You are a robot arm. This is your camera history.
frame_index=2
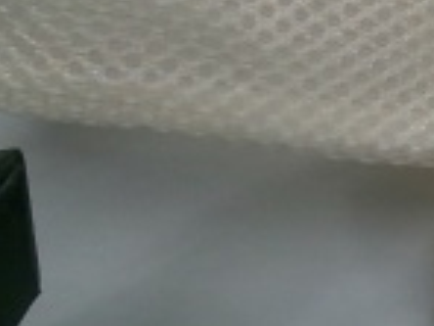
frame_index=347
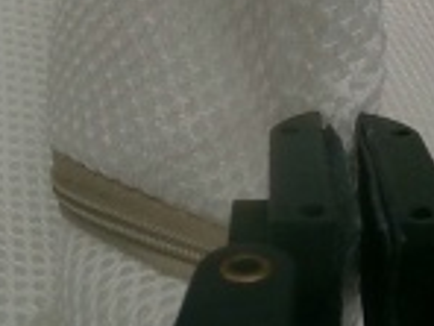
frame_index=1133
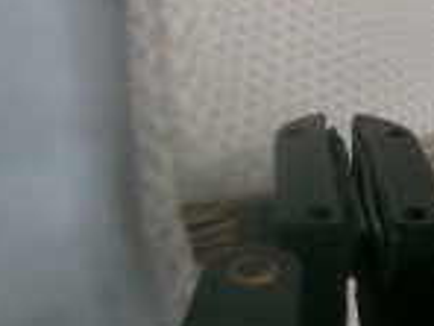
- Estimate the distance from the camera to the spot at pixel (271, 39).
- 15.9 centimetres
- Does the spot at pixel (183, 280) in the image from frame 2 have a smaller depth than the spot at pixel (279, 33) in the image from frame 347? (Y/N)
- N
